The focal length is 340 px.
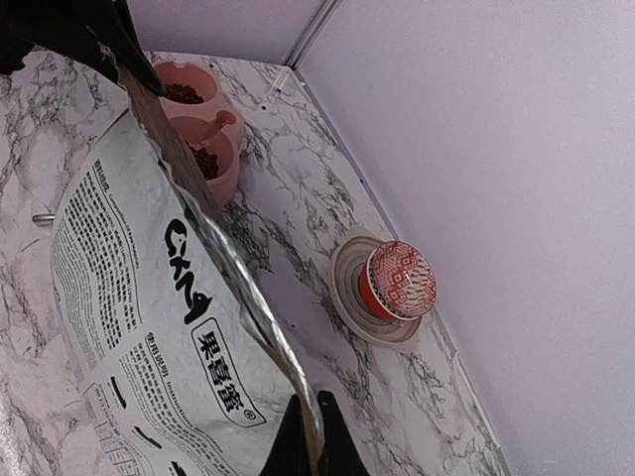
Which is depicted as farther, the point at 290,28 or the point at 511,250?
the point at 290,28

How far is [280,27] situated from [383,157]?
1.281ft

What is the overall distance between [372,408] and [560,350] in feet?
1.09

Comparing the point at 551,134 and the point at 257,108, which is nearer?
the point at 551,134

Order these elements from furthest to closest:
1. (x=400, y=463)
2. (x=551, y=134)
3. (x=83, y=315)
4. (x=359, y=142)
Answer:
1. (x=359, y=142)
2. (x=551, y=134)
3. (x=400, y=463)
4. (x=83, y=315)

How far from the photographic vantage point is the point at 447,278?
613 millimetres

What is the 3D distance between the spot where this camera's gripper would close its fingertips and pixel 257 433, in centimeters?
3.1

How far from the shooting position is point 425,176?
63.4cm

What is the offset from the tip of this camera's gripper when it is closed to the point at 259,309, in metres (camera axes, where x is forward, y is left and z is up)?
(0.009, 0.016, 0.029)

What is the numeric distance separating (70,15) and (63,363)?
324 millimetres

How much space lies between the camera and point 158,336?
13.0cm

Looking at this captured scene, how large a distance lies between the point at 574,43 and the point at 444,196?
0.37 m

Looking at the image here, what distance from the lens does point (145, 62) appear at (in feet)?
0.40

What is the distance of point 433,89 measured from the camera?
0.59m

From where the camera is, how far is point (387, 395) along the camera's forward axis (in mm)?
452

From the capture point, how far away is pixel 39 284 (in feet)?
0.97

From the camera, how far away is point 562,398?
430 millimetres

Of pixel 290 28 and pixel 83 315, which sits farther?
pixel 290 28

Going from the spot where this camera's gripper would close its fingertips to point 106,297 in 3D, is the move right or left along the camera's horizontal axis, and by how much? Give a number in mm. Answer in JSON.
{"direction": "left", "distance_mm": 104}

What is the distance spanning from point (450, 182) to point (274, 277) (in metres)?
0.37

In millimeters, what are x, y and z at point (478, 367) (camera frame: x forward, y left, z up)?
(564, -322, -250)

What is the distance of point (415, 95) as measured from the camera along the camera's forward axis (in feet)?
2.06

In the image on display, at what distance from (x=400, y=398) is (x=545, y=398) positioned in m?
0.28

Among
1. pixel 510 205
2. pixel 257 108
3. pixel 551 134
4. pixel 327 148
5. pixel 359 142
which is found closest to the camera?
pixel 551 134

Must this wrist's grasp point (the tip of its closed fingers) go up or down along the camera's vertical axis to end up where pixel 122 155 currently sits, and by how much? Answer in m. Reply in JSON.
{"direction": "up", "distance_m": 0.091}

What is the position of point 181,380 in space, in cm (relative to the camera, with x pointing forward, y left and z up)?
(12.4, 5.2, -5.9)

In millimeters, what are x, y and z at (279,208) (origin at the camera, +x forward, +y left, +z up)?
(533, 47, 42)
